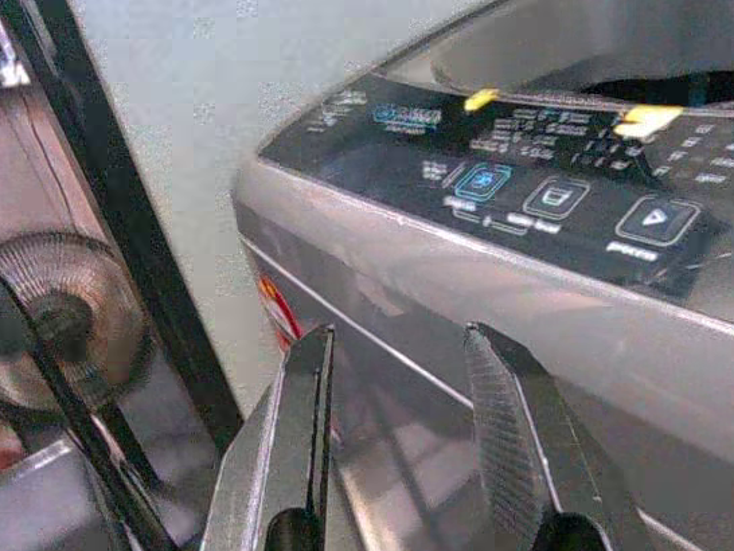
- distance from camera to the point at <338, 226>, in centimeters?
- About 25.5 cm.
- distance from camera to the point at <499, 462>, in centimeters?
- About 8.8 cm.
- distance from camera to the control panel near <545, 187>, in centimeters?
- About 19.2 cm.
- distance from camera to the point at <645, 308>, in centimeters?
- About 12.9 cm.
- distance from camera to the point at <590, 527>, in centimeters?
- About 6.7 cm.
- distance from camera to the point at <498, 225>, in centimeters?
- About 18.6 cm.
